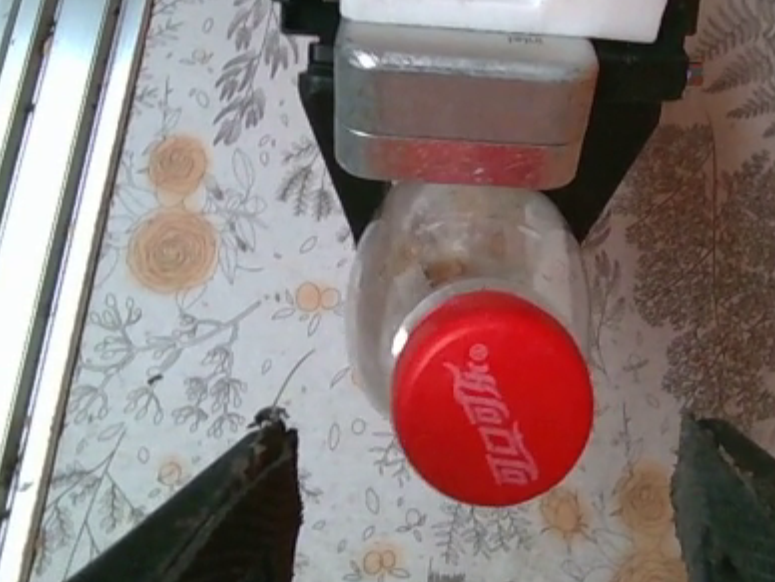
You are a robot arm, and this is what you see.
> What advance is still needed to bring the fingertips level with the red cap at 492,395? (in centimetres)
About 1.4cm
